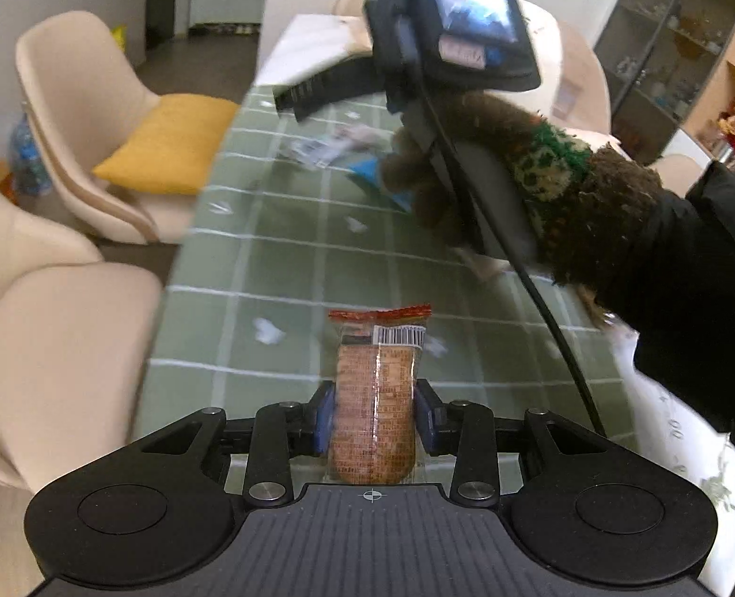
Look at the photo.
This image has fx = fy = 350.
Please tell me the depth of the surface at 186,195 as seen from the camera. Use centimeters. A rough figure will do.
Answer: 65 centimeters.
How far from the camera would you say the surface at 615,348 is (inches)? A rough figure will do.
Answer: 10 inches.
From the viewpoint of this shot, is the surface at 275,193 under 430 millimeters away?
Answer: Yes.
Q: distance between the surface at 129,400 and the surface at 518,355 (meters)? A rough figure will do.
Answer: 0.52 meters.
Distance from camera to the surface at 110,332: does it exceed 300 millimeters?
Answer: Yes.
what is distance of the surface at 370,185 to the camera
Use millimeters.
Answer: 292 millimeters.
